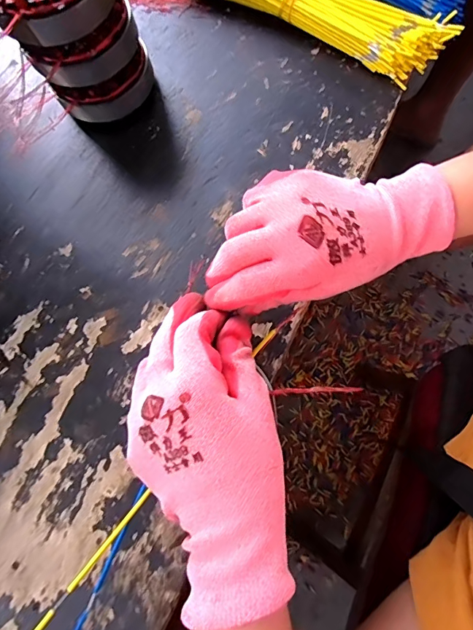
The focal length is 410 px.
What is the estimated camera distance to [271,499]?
209mm

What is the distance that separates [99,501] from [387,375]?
0.664 meters

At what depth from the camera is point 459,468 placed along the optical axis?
1.233 feet

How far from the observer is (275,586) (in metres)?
0.199

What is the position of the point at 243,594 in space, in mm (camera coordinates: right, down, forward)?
(4, 123, 196)

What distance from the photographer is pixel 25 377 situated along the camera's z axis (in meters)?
0.325

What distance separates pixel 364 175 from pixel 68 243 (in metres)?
0.253

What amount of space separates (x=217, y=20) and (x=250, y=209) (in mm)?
272

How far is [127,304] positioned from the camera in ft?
1.078

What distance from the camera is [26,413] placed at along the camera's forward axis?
318 mm

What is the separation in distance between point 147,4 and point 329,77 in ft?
0.646

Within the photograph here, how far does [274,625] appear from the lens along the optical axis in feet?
0.666

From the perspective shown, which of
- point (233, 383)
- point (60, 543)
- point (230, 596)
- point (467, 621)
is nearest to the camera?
point (230, 596)

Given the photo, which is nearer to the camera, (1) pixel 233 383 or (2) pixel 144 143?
(1) pixel 233 383

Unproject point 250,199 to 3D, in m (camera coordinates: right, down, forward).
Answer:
(0.009, -0.070, 0.244)

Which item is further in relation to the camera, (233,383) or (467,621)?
(467,621)

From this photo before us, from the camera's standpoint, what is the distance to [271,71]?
0.365 metres

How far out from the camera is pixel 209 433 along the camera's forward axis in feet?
0.674

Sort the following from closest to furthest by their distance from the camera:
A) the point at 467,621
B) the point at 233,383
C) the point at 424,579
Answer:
the point at 233,383 < the point at 467,621 < the point at 424,579

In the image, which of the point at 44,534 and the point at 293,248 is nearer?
the point at 293,248

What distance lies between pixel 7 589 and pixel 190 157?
0.333 m

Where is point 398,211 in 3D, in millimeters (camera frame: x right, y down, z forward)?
(98, -63, 237)

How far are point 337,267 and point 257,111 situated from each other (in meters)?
0.211
